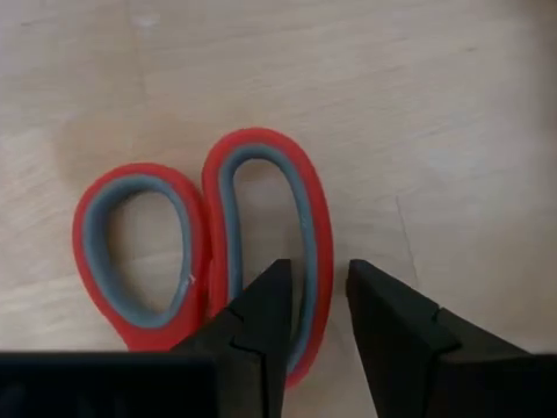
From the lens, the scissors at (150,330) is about 10.1 cm away.
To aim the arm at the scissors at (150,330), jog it 4.6 cm left and 1.0 cm down.
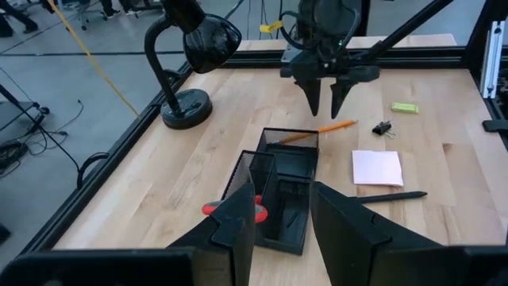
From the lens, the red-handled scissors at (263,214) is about 27.7 cm away.
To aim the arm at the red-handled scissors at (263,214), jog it 0.2 cm left and 10.8 cm down.
